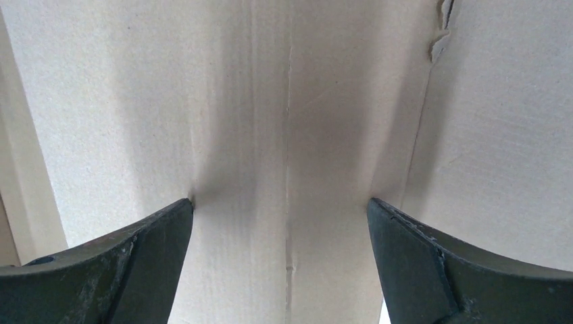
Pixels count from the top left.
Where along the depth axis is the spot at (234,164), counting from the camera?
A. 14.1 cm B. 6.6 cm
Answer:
A
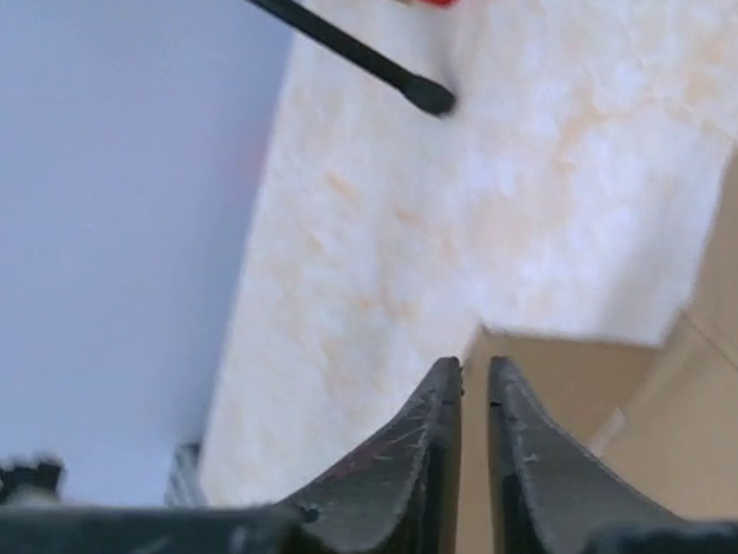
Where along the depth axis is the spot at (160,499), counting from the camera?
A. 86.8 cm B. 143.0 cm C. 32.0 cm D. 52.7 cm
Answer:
A
